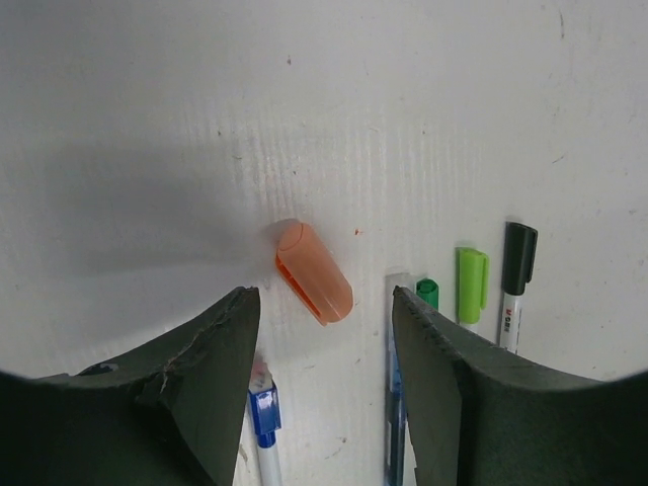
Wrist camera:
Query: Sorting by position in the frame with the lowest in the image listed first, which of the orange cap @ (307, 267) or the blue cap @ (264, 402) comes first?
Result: the blue cap
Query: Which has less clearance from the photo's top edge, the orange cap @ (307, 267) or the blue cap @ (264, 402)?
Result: the orange cap
